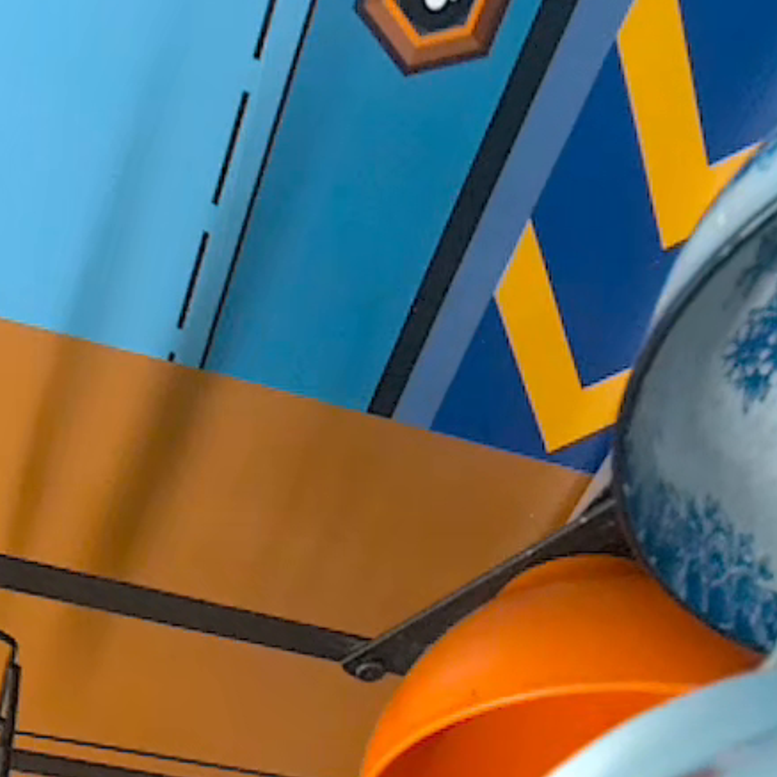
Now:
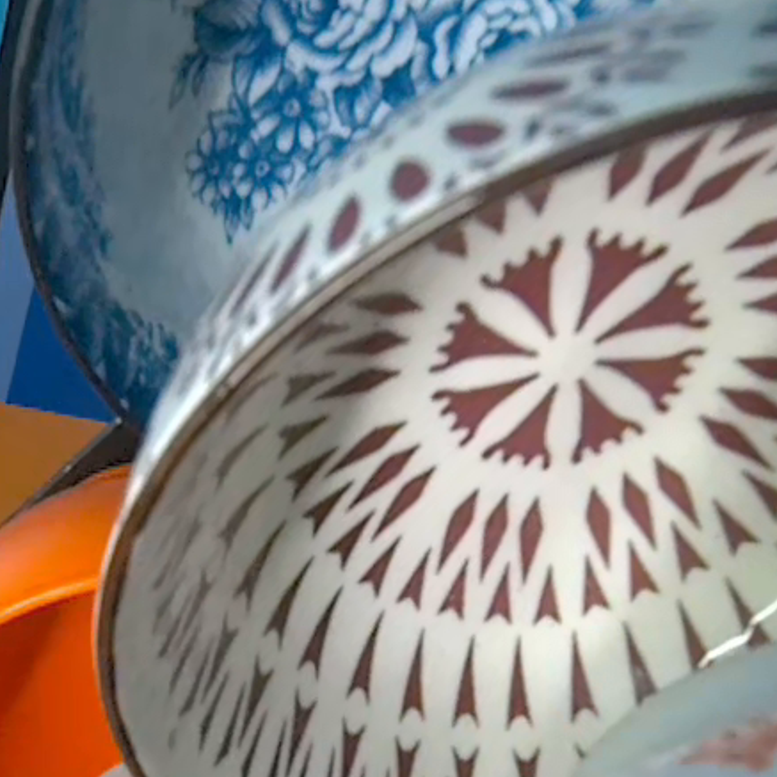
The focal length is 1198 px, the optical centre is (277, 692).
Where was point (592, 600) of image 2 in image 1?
out of view
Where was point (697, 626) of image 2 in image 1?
out of view
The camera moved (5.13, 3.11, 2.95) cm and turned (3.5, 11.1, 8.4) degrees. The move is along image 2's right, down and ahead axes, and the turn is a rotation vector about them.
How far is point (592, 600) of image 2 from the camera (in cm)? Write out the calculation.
Match in image 1: out of view, so can't triangulate
Estimated depth ≈ 16.3 cm
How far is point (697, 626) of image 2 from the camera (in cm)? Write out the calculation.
Match in image 1: out of view, so can't triangulate
Estimated depth ≈ 16.1 cm
